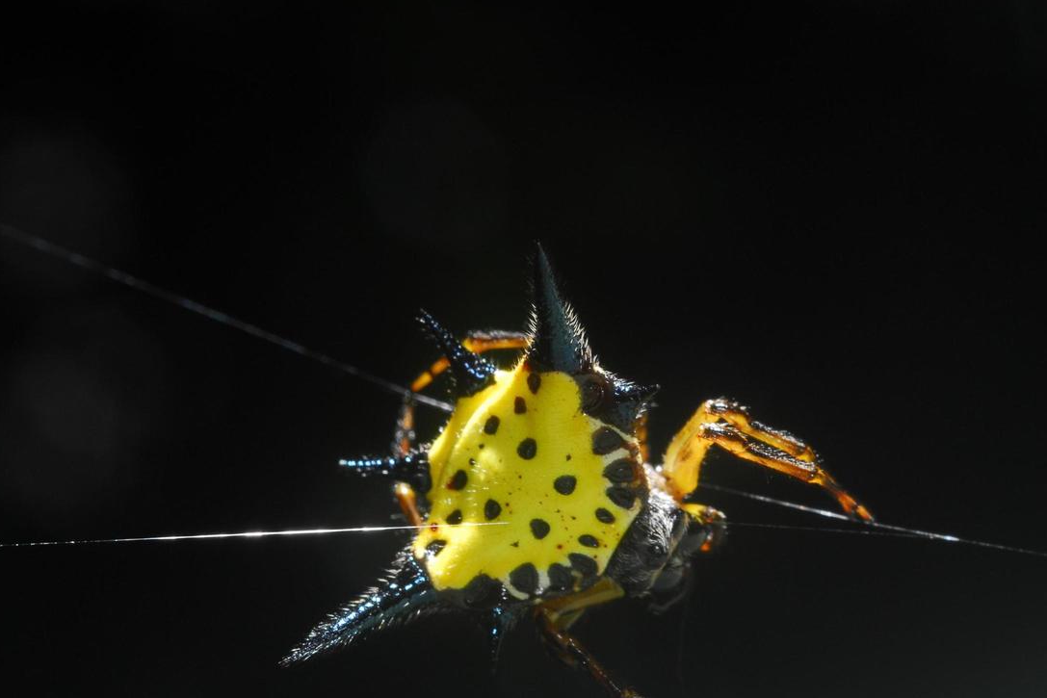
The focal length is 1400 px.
Query: Depth of the spiny orb weaver spider @ [553, 492] from the viewer? Roughly is fine.
Result: 35 mm.
